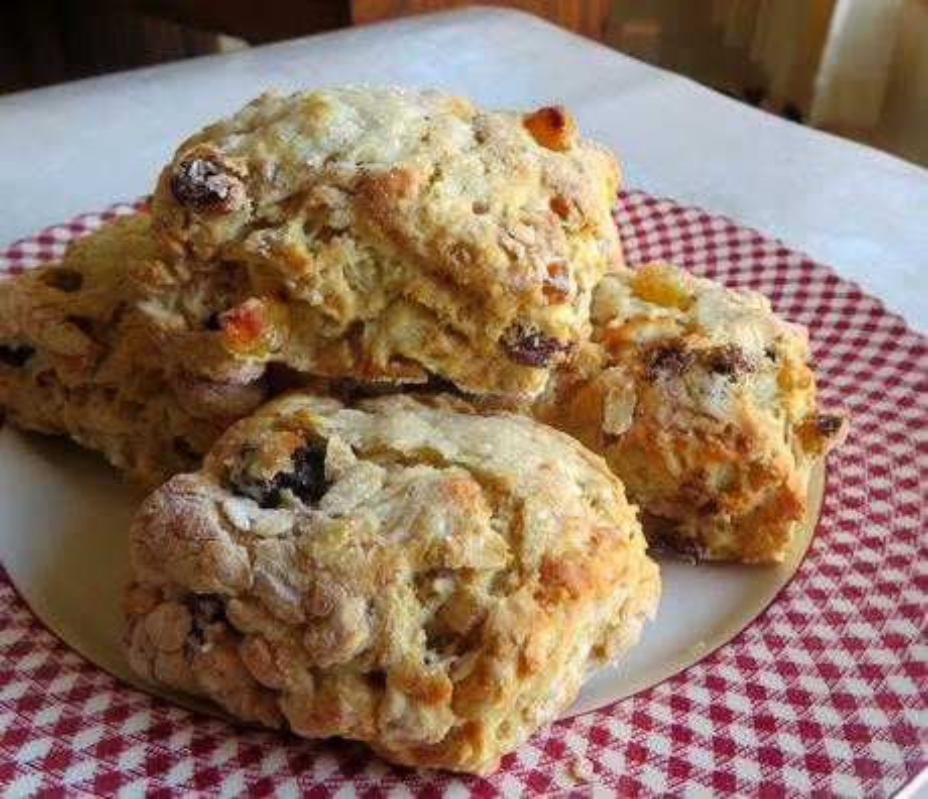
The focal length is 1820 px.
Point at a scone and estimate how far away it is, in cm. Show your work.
Pixel: (390, 576)
Opposite edges: (132, 572), (656, 576)
Span in pixels = √((656 - 132)² + (576 - 572)²) = 524 px
Real span ≈ 7.8 cm
Depth = focal length · real span / span in pixels = 1820 · 7.8 / 524 = 27.1 cm
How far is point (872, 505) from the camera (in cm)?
33.0
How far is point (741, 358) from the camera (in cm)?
31.4
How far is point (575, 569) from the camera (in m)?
0.269
